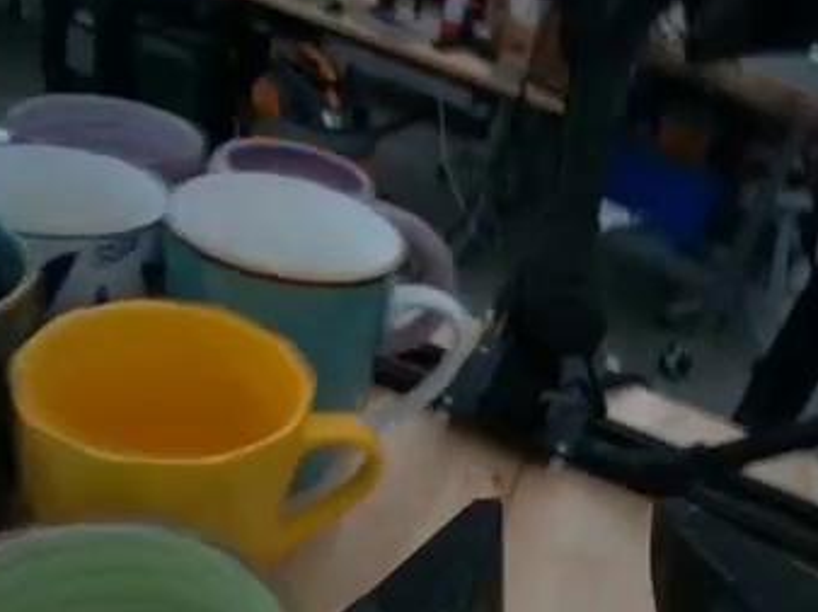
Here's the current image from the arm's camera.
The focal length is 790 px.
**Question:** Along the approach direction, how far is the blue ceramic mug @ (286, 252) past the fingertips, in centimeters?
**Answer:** 20.5

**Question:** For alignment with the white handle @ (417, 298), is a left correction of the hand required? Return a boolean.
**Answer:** true

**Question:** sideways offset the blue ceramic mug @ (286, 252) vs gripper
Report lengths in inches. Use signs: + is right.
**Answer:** -3.9

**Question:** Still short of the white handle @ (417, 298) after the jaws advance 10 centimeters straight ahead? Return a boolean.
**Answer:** true

